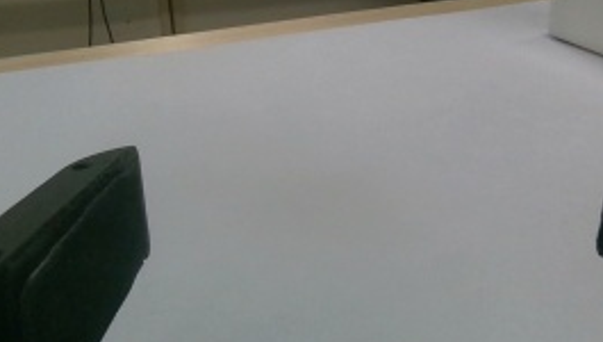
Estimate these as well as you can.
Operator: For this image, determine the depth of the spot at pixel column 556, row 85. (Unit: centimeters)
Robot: 38.1 centimeters
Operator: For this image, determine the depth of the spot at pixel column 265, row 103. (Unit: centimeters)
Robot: 34.8 centimeters
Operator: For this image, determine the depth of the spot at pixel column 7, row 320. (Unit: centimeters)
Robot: 6.2 centimeters
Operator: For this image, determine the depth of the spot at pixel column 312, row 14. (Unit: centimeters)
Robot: 171.5 centimeters
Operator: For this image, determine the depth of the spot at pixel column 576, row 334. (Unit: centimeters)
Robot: 19.4 centimeters
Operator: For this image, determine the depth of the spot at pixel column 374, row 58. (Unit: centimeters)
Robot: 41.7 centimeters
